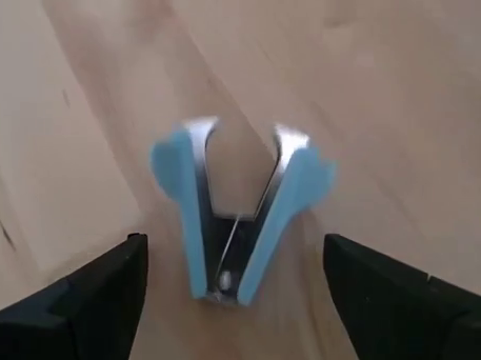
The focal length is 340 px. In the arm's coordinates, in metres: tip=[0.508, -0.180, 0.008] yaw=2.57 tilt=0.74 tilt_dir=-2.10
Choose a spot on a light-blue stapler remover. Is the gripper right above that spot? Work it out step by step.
Light-blue stapler remover: at (197, 239)
Going straight down, the gripper lands at: (239, 252)
Error right in the image ~ -0.013 m
Error up in the image ~ 0.004 m
Image right, in the arm's axes = (cos(yaw), sin(yaw)) = (cos(2.57), sin(2.57)) = (-0.841, 0.541)
Image up, in the arm's axes = (-sin(yaw), cos(yaw)) = (-0.541, -0.841)
Move = error right * image right + error up * image up = -0.013 * (-0.841, 0.541) + 0.004 * (-0.541, -0.841) = (0.009, -0.010) m
Goal = tip + move = (0.508, -0.180) + (0.009, -0.010) = (0.517, -0.190) m
Length of the move = sqrt(0.009**2 + (-0.010)**2) = 0.013 m
Lined up (within 0.02 m)? 0.013 < 0.02, so yes
